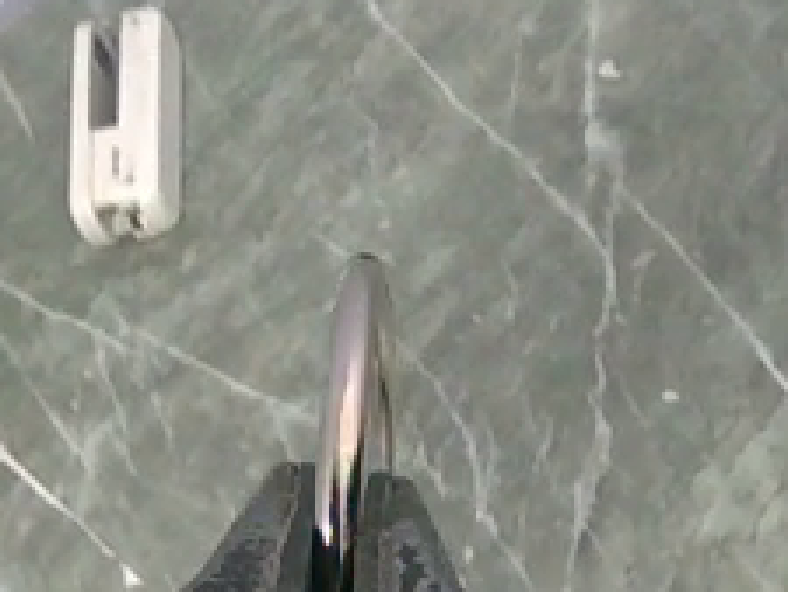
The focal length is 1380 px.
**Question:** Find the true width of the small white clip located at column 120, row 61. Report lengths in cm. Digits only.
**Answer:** 4.3

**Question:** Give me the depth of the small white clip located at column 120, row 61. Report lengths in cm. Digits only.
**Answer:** 56.0

